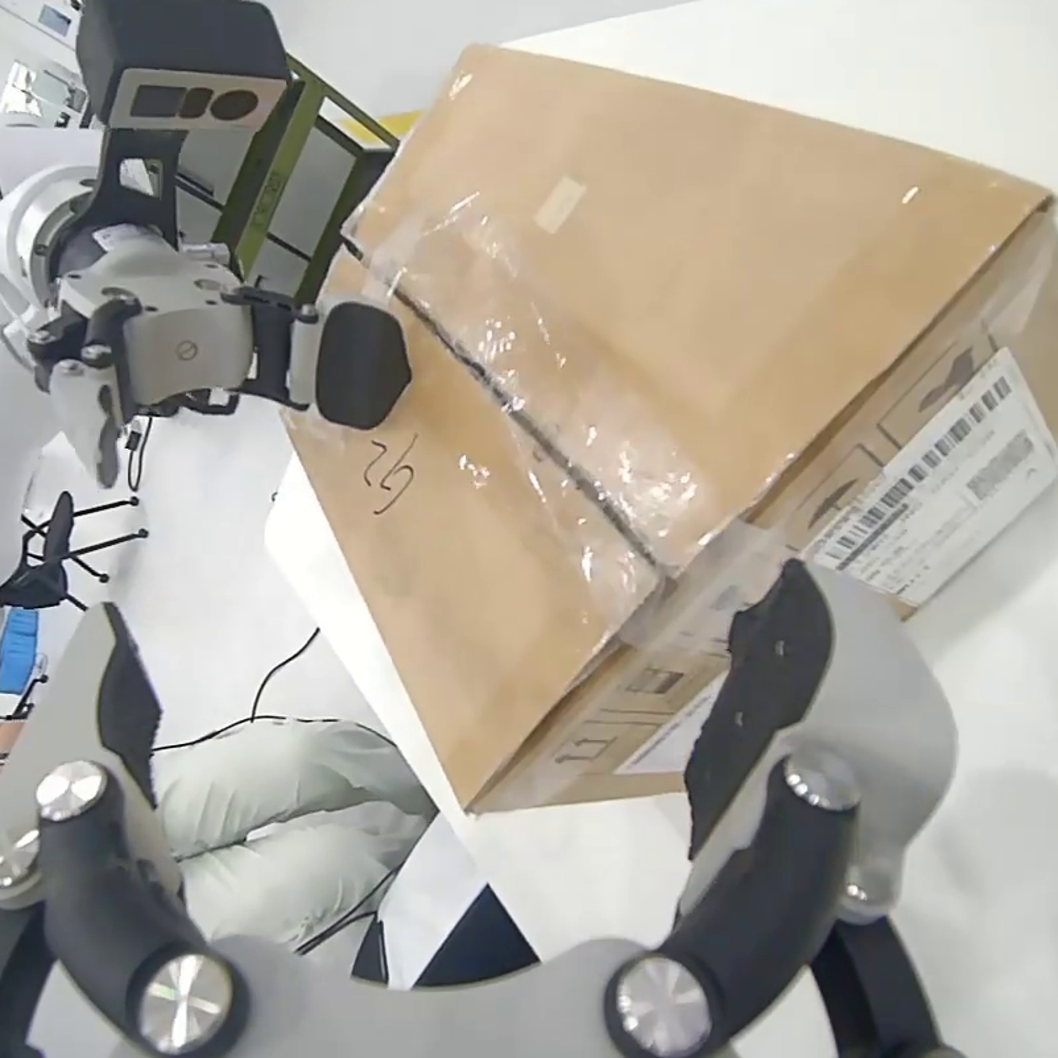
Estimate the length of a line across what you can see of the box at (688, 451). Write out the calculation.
Real size ≈ 25.0 cm
Opposite edges: (599, 798), (777, 109)
Size in pixels = √((777 − 599)² + (798 − 109)²) = 712 px
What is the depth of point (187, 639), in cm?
250.8
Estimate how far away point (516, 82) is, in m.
0.275
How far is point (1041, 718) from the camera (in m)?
0.225
